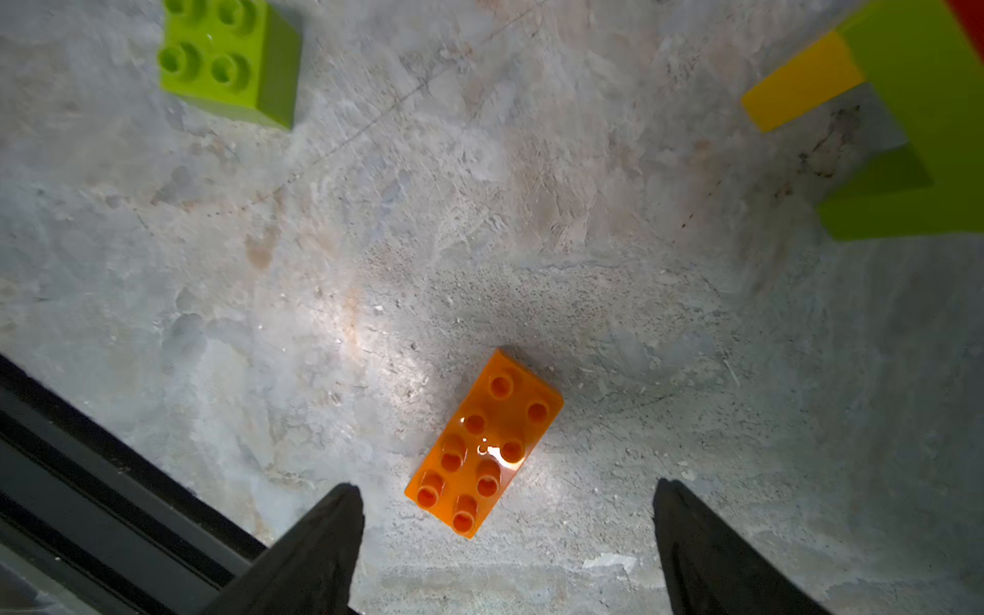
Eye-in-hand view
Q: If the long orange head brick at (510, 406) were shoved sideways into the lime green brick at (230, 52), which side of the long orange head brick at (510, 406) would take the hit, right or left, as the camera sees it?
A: left
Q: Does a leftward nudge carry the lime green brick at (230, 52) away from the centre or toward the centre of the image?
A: away from the centre
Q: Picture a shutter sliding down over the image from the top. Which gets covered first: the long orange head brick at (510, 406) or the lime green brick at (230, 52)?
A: the lime green brick
